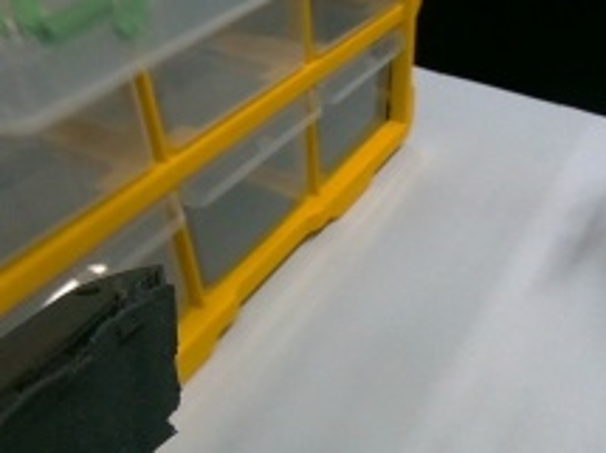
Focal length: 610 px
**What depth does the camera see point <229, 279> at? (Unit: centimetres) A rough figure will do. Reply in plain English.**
Point <229, 279> has a depth from the camera of 37 cm.

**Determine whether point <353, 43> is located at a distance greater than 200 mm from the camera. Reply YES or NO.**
YES

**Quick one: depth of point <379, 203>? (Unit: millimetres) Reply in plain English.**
From where the picture was taken, point <379, 203> is about 458 mm away.

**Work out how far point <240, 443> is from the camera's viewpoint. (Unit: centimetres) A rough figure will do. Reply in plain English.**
Point <240, 443> sits 31 cm from the camera.

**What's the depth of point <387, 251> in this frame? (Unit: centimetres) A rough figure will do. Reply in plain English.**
Relative to the camera, point <387, 251> sits at a depth of 42 cm.

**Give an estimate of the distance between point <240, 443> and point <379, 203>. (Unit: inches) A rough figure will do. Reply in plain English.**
Measured point to point, point <240, 443> and point <379, 203> are 8 in apart.

